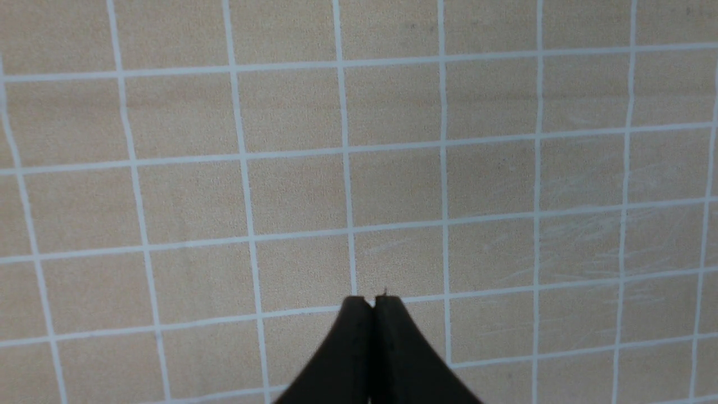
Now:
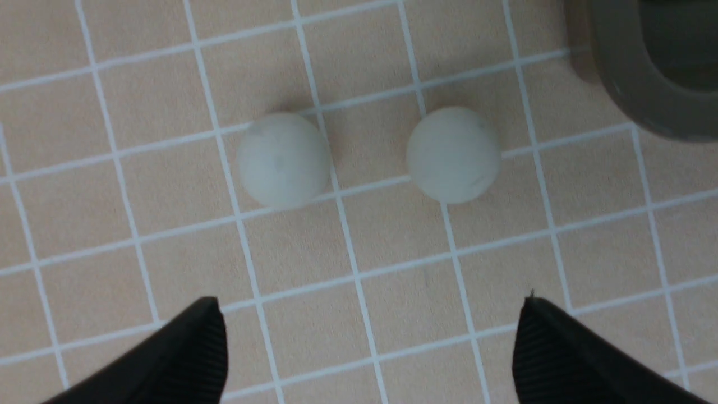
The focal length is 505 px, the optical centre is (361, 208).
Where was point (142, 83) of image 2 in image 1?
out of view
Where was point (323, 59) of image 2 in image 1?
out of view
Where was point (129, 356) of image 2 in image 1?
on the gripper
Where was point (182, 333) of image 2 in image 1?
on the gripper
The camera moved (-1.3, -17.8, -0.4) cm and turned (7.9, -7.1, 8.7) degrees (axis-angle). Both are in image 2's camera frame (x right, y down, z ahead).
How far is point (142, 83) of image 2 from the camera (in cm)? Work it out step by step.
Same point in image 1: out of view, so can't triangulate
Estimated depth ≈ 22.5 cm
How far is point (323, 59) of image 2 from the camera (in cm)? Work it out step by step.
Same point in image 1: out of view, so can't triangulate
Estimated depth ≈ 22.8 cm
